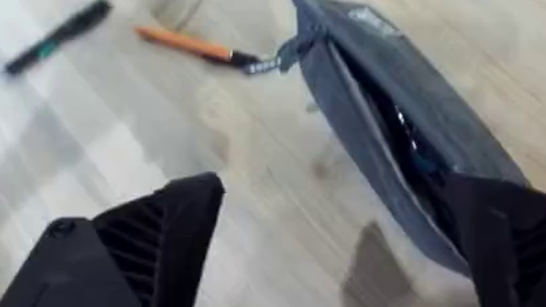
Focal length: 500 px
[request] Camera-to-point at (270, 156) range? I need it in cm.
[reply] roughly 41.2 centimeters
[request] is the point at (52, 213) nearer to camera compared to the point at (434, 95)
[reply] no
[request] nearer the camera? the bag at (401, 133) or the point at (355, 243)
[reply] the bag at (401, 133)
